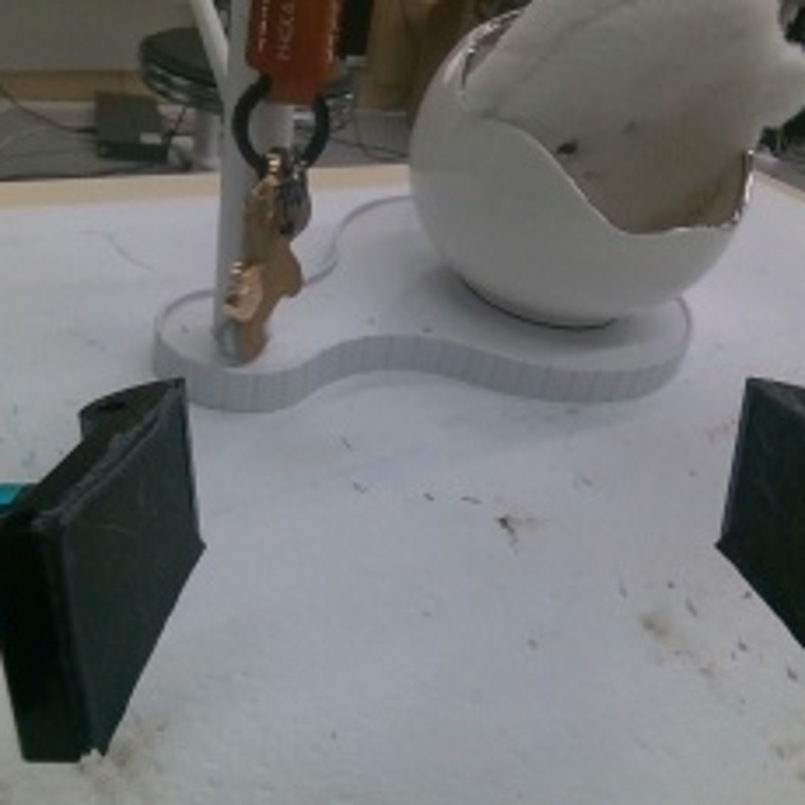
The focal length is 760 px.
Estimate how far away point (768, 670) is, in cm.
21.0
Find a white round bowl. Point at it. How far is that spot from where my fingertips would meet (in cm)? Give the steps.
Where the fingertips would meet: pixel (460, 470), depth ≈ 11.4 cm
White round bowl: pixel (561, 271), depth ≈ 27.9 cm
Forward = object depth − fingertip depth = 27.9 − 11.4 = 16.5 cm
Right of the fingertips ≈ 5.1 cm
Down from the fingertips ≈ -6.2 cm
Straight-line distance = √(forward² + right² + down²) = √(16.5² + 5.1² + (-6.2)²) = 18.3 cm
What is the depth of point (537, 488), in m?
0.254
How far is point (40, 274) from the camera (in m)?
0.300
